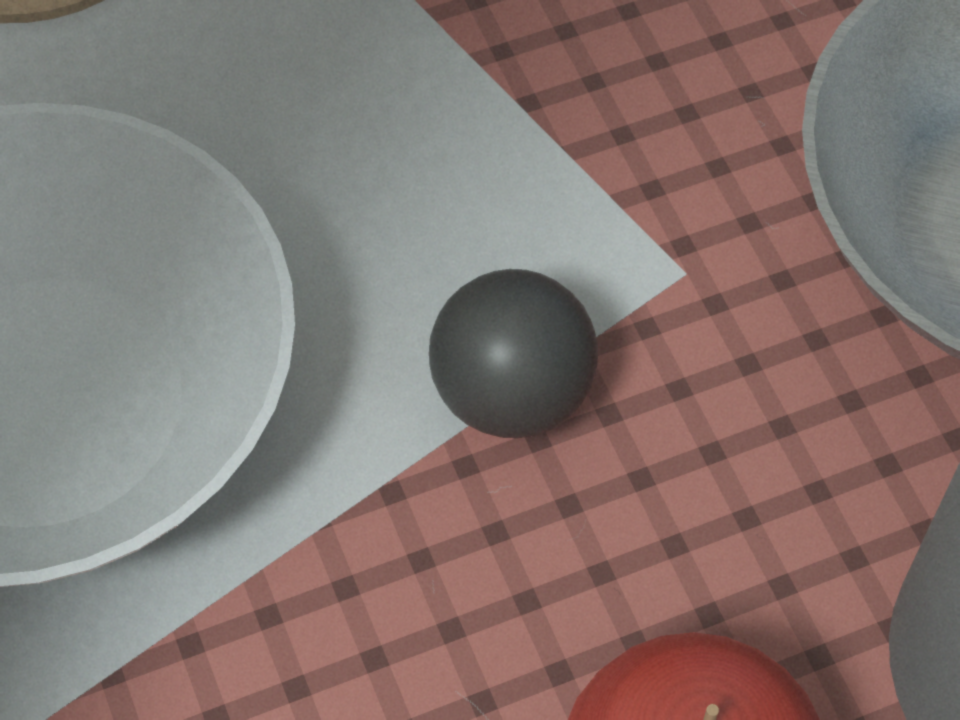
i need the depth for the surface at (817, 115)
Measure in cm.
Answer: 52.6
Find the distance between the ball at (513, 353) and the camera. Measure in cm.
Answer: 48.9
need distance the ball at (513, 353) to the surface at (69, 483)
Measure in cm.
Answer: 11.8
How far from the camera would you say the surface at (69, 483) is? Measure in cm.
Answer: 51.1
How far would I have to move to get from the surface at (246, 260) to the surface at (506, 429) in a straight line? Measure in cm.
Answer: 8.0
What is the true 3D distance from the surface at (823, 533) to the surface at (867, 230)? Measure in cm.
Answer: 8.5
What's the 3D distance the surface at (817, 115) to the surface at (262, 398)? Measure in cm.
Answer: 16.3
